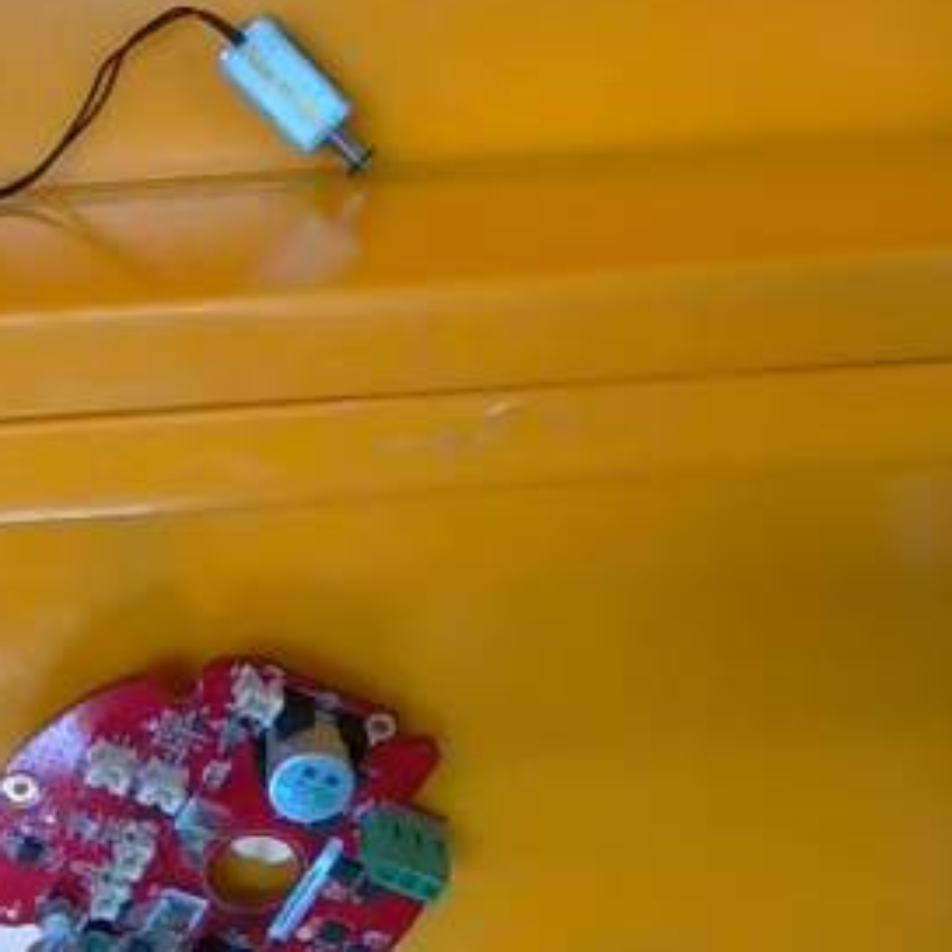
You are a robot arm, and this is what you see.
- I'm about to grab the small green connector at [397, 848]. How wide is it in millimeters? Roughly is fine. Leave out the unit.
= 17
